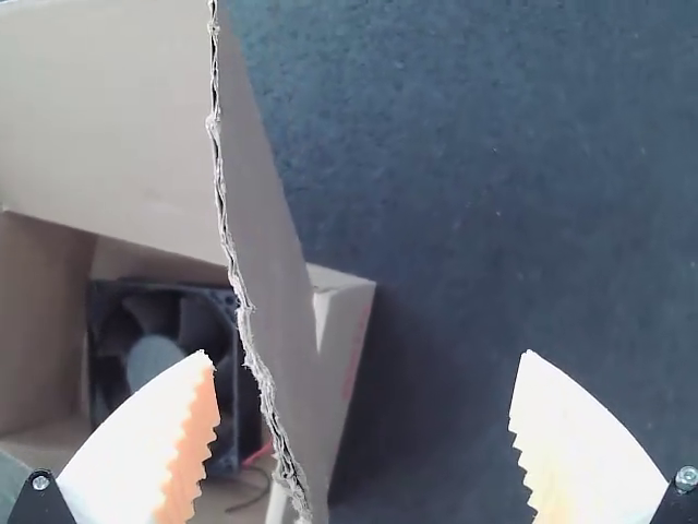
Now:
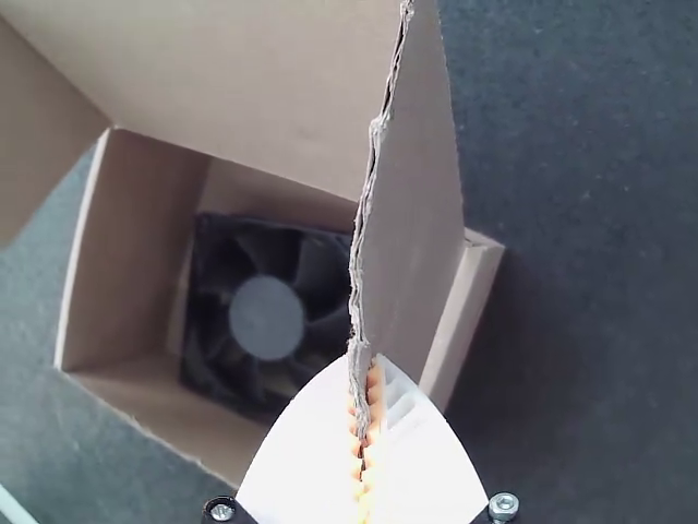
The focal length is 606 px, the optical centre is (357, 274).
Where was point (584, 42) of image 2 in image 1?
[447, 70]
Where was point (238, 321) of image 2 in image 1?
[135, 380]
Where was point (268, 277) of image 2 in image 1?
[155, 336]
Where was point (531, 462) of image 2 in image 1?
[434, 489]
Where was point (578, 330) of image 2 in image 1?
[463, 357]
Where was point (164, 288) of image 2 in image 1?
[66, 353]
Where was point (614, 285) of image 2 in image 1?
[495, 310]
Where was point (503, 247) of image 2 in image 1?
[374, 284]
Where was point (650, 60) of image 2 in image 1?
[518, 79]
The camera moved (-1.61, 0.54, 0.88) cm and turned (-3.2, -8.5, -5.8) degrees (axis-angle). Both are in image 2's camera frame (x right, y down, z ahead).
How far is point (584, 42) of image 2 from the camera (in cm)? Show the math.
In image 1: (447, 70)
Lens distortion: too large to triangulate
Depth ≈ 26.1 cm
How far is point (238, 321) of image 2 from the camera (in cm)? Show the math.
In image 1: (135, 380)
Lens distortion: too large to triangulate
Depth ≈ 30.4 cm
